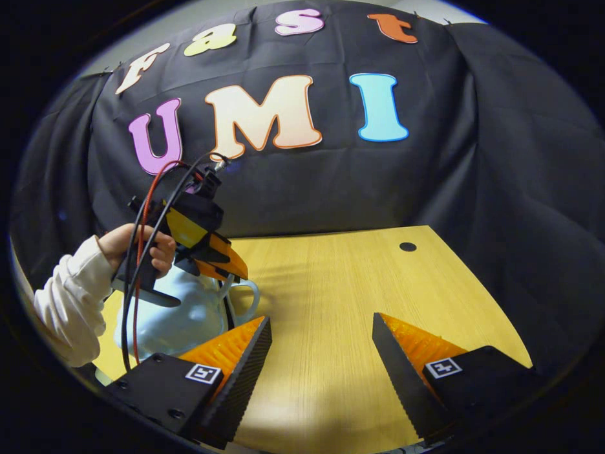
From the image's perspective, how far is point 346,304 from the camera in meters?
0.420

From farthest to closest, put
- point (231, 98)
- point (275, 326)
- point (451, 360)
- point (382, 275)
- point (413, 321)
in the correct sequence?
point (231, 98) > point (382, 275) > point (275, 326) > point (413, 321) > point (451, 360)

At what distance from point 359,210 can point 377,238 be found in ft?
0.414

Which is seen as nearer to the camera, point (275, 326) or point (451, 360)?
point (451, 360)

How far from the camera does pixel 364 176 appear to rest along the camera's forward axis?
0.641m

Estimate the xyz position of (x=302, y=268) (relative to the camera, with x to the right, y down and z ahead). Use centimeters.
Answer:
(-0.2, 13.1, 57.1)

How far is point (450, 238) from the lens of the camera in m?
0.703

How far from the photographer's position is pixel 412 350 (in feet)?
0.261

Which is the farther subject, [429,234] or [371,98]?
[429,234]

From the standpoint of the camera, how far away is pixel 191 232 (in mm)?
250

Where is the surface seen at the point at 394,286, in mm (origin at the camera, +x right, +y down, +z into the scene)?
(219, 163, 442)

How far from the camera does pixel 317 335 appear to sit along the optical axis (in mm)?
351

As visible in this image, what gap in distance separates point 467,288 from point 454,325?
14.1 cm

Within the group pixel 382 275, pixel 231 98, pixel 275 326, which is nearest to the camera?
pixel 275 326

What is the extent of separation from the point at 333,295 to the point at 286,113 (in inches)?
24.59

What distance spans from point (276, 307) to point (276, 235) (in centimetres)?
36.0

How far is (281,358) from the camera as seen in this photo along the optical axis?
310 mm

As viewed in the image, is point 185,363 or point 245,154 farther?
point 245,154

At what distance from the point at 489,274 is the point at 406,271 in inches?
19.54

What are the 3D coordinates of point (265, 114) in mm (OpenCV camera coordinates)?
(-129, -418, 582)

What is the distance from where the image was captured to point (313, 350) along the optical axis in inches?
12.61

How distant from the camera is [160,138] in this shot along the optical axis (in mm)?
587

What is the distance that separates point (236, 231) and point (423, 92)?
0.918m
